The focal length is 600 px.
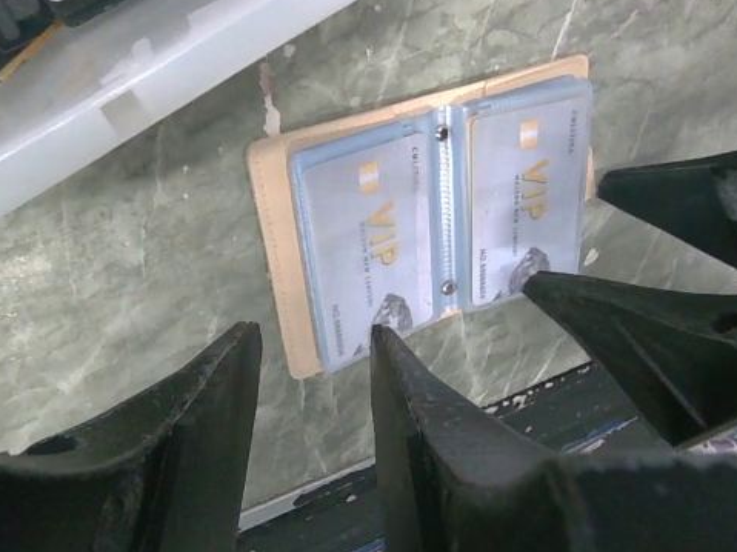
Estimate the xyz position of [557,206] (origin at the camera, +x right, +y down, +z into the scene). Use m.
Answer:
(0.088, -0.033, 0.286)

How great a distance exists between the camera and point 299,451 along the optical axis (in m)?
0.276

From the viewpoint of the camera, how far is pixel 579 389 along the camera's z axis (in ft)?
1.217

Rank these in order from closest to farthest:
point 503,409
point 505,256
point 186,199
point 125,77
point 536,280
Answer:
point 125,77
point 186,199
point 536,280
point 505,256
point 503,409

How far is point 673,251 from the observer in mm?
363

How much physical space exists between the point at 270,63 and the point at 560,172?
0.147 metres

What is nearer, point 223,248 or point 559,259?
point 223,248

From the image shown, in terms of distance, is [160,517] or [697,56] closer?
[160,517]

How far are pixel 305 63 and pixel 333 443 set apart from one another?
0.564 ft

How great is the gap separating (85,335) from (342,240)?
10.1 centimetres

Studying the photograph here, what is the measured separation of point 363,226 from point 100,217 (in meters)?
0.100

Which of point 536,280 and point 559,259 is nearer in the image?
point 536,280

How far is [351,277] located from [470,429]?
170mm

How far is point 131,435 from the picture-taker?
77 mm

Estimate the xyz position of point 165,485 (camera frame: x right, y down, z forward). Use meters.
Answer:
(-0.026, 0.027, 0.076)

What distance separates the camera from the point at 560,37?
25.4 cm

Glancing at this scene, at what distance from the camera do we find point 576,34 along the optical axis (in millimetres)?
258

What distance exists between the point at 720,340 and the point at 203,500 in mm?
158

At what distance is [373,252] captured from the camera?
250 mm

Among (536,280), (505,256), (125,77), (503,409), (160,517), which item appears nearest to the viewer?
(160,517)

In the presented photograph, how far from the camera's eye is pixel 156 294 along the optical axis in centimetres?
20.9

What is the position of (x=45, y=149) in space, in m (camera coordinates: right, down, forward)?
(-0.057, -0.022, 0.103)

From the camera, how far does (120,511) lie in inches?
2.41
